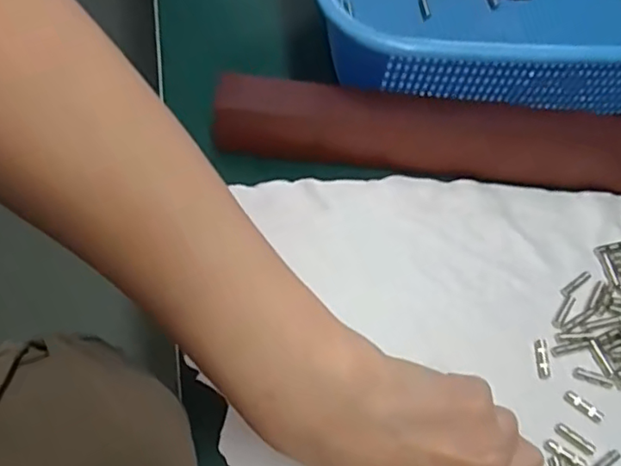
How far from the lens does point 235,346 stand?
182 mm

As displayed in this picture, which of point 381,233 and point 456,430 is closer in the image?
point 456,430

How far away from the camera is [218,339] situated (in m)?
0.181

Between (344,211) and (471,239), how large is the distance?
0.245 ft

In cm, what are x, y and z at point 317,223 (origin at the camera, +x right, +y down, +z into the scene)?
(0.4, -0.4, 33.0)

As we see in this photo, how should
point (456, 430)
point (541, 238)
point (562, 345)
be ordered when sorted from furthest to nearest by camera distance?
1. point (541, 238)
2. point (562, 345)
3. point (456, 430)

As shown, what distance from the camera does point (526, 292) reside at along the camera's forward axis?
317 mm

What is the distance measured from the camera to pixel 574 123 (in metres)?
0.338

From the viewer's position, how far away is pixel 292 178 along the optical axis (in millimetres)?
345

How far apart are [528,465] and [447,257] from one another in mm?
123

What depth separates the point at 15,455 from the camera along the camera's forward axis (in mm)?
206

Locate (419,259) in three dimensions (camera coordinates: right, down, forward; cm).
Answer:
(6.2, 1.6, 32.5)

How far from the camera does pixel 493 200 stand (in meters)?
0.343

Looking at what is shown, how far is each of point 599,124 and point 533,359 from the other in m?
0.145

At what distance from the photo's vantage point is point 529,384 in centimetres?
28.9

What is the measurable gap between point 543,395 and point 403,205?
0.426ft

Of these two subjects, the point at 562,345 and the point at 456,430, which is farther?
the point at 562,345

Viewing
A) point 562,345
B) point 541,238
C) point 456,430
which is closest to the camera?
point 456,430

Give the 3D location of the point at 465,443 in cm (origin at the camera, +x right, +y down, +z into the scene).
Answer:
(5.9, 8.0, 21.1)

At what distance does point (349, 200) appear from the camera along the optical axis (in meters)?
0.339

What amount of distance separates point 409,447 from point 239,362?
72 millimetres

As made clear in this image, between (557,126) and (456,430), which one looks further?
(557,126)

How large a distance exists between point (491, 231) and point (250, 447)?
0.181m
